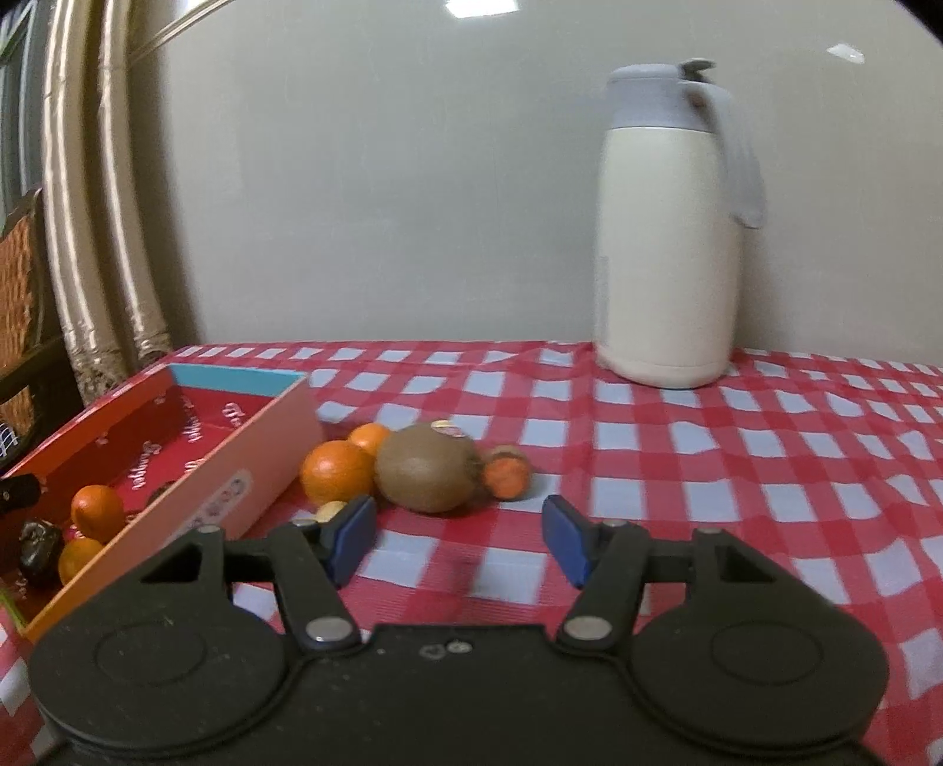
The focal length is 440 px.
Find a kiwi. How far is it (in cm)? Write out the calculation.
Position in the image: (427, 464)
Edges: (375, 474), (482, 462)
Size in pixels = √((482 - 375)² + (474 - 462)²) = 108 px
Actual size ≈ 5.7 cm
Depth = focal length × actual size / size in pixels = 440 × 5.7 / 108 = 23.2 cm
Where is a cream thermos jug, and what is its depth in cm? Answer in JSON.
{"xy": [679, 177], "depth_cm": 25.7}
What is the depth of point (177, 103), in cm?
45.1
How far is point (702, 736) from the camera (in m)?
0.033
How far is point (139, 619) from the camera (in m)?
0.048
